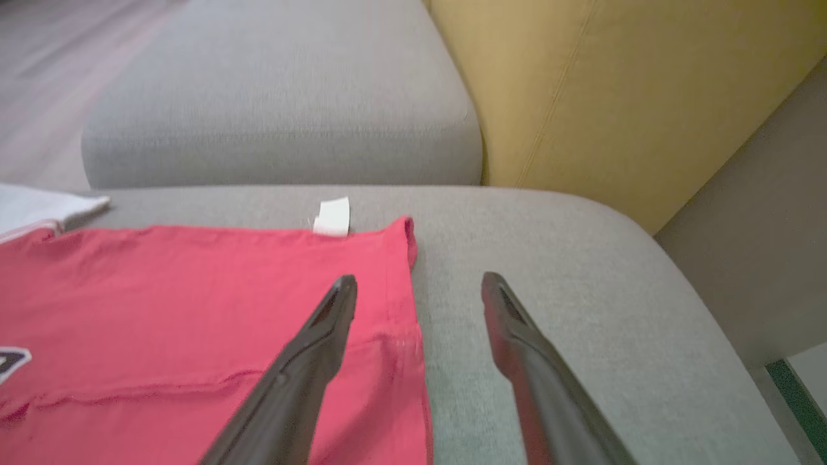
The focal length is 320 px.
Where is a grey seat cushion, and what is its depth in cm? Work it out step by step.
Pixel: (280, 91)
Endpoints: (104, 94), (465, 90)
Apparent size = √((465 - 104)² + (94 - 90)²) = 361 px
Actual size ≈ 49.8 cm
Distance from the camera = focal length × actual size / apparent size = 320 × 49.8 / 361 = 44.1 cm
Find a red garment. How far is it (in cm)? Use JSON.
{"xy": [153, 314], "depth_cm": 18.7}
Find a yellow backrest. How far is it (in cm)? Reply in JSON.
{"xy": [627, 88], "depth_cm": 31.8}
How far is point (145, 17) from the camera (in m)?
1.489
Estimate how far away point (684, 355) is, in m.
0.215
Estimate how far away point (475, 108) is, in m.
0.522
